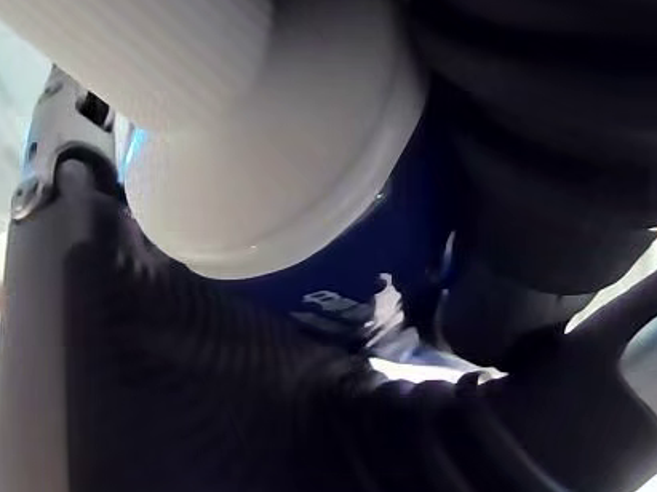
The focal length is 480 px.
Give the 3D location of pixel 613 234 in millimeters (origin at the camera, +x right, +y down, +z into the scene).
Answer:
(38, -2, 64)

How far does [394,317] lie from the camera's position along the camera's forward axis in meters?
0.08

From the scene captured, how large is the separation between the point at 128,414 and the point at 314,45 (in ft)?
0.17

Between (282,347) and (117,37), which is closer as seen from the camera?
(117,37)

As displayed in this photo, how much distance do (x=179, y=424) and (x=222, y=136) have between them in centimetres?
3.7

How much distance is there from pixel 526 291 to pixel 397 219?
0.03 m

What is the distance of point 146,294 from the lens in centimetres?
7.2

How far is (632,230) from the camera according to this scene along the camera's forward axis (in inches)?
2.51

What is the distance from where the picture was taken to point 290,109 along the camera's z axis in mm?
58

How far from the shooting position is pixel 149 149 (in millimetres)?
66

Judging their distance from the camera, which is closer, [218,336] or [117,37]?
[117,37]

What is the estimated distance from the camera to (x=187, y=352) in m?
0.07

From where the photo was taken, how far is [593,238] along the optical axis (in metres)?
0.07

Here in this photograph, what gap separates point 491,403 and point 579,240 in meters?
0.03

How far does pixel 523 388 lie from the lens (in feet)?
0.26

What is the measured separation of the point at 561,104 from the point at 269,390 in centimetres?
5.4

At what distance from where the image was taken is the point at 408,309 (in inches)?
3.28

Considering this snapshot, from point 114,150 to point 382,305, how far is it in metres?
0.06

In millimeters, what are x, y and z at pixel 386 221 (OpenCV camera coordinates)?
(9, -4, 72)

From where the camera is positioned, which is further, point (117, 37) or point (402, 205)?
point (402, 205)

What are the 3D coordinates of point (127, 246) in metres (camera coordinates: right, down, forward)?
(-0.032, 0.000, 0.076)
